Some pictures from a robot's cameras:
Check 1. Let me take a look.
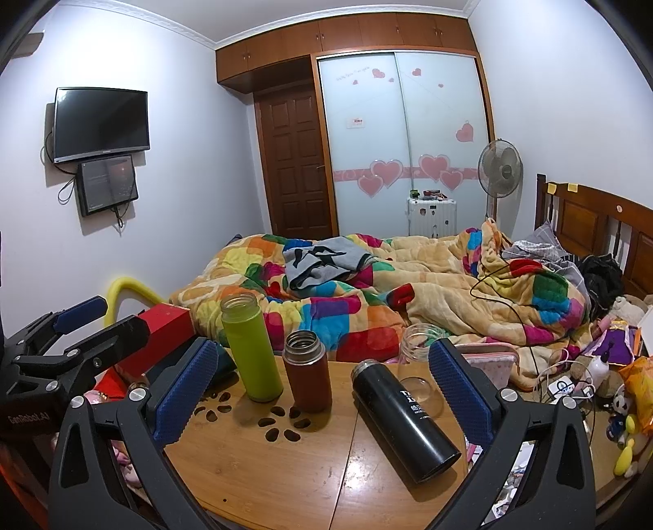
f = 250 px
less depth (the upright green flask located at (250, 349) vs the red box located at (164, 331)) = The upright green flask.
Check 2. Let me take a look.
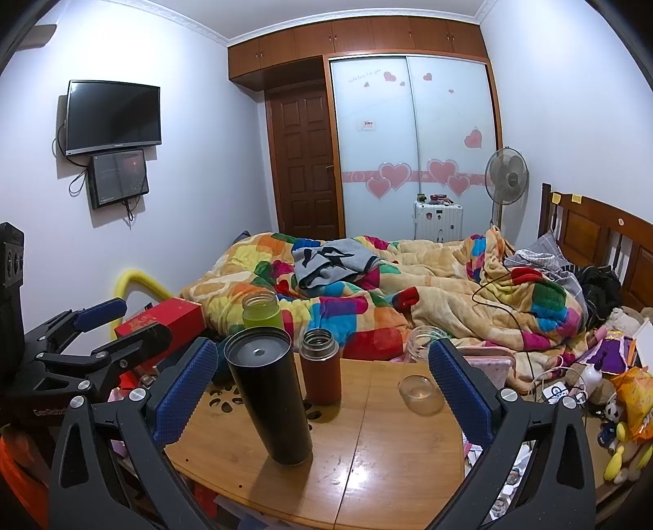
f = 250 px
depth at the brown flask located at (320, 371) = 0.350 metres.
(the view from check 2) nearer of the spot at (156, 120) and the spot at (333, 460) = The spot at (333, 460).
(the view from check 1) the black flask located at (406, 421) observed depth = 0.253 metres.
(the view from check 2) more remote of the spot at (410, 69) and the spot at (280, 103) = The spot at (280, 103).
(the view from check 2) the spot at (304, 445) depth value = 0.256 metres.
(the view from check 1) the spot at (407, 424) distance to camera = 0.249 metres.
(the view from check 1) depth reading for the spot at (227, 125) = 2.176 metres.
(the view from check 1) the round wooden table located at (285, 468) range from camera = 0.254 metres.
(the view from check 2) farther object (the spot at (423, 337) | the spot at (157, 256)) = The spot at (157, 256).
